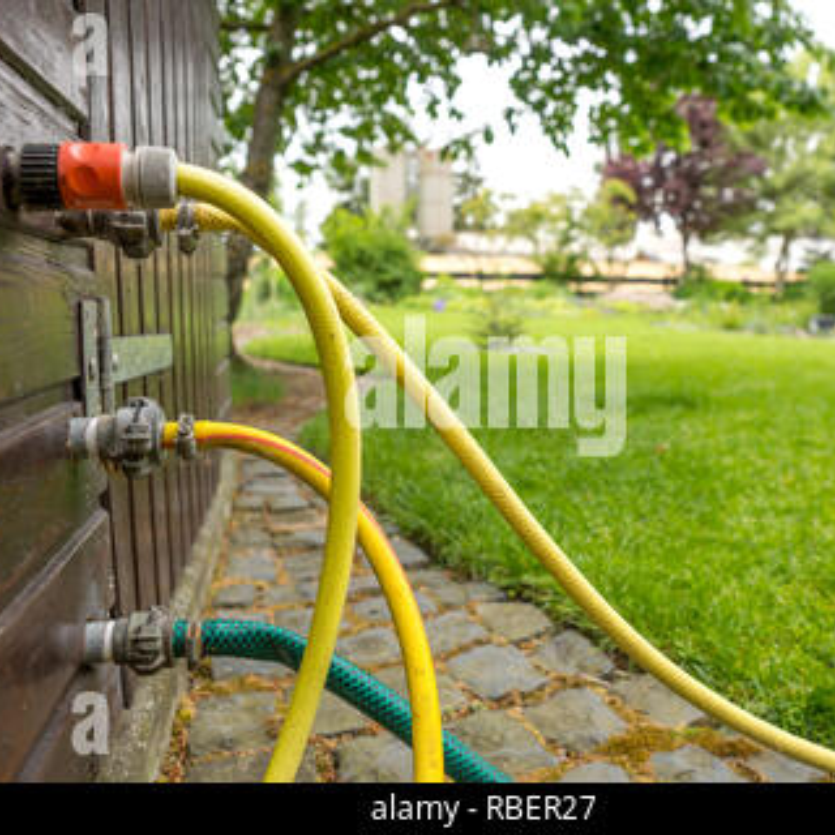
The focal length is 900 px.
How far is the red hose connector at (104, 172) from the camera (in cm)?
36.4
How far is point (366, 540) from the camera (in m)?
0.429
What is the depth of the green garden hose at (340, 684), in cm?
48.4
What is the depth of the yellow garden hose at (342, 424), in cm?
37.3
